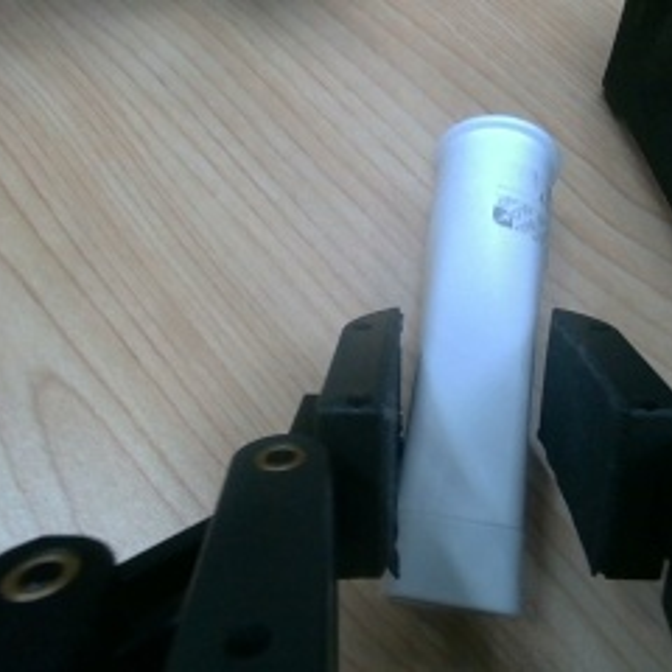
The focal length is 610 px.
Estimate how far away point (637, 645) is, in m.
0.101
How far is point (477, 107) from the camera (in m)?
0.157
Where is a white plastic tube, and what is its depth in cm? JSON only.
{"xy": [460, 494], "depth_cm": 8.4}
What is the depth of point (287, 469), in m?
0.067
